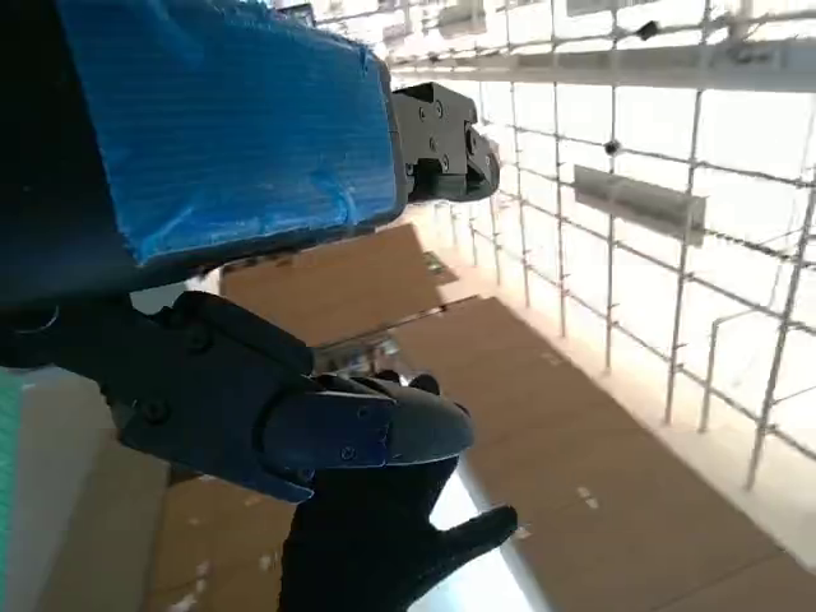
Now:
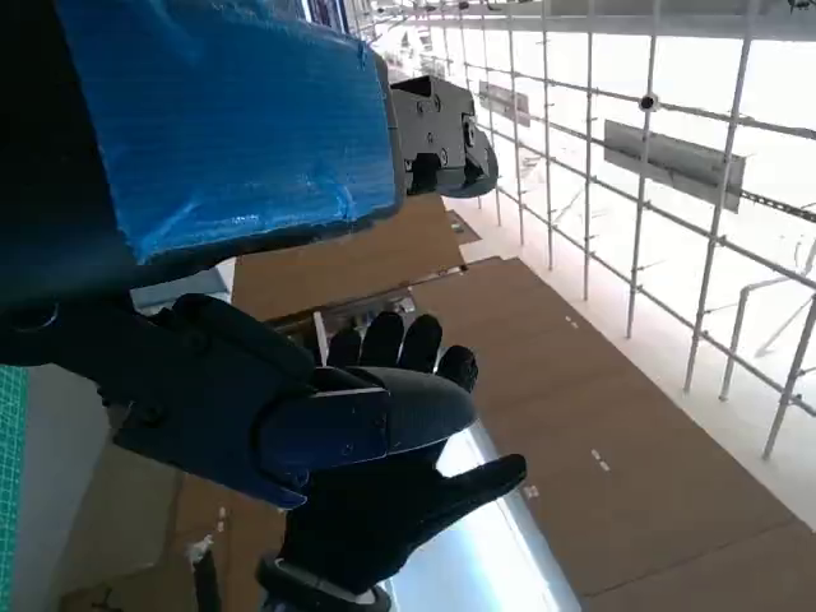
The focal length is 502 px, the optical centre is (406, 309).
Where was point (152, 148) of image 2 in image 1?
on the gripper
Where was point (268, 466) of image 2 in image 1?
on the gripper
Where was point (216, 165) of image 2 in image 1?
on the gripper
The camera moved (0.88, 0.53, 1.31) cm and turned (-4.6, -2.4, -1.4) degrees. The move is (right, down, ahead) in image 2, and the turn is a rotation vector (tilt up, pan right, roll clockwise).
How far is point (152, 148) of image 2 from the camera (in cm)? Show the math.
Match in image 1: it moves with the camera, so can't triangulate
Estimated depth ≈ 5.2 cm
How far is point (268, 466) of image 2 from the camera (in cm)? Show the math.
Match in image 1: it moves with the camera, so can't triangulate
Estimated depth ≈ 8.3 cm
